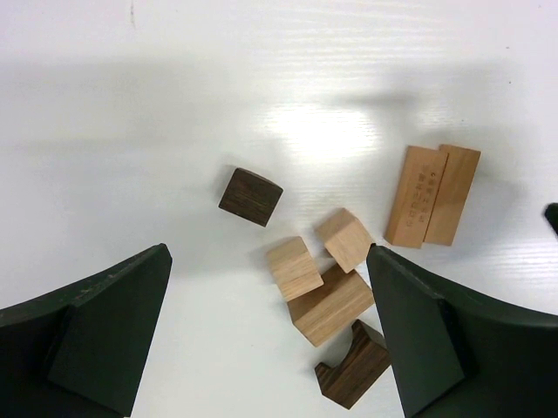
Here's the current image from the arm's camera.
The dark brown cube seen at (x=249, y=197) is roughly 35 millimeters across.
